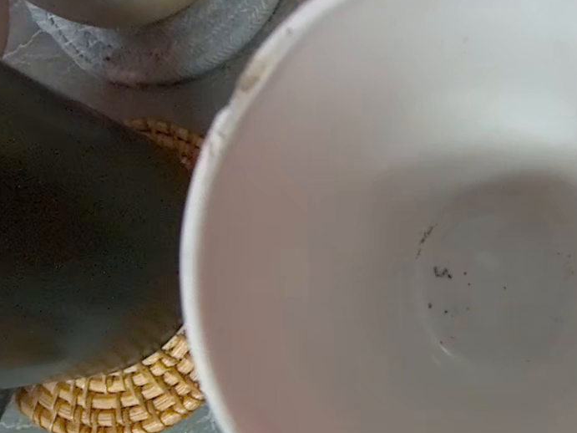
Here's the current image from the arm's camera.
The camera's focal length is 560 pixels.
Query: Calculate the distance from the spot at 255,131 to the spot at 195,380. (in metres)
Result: 0.134m
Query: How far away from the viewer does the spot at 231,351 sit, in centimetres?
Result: 8.6cm
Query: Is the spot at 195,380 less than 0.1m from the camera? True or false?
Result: false
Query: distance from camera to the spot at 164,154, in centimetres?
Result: 21.3cm
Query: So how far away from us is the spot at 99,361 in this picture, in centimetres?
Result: 19.5cm
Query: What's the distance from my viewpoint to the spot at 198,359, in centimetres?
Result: 8.3cm
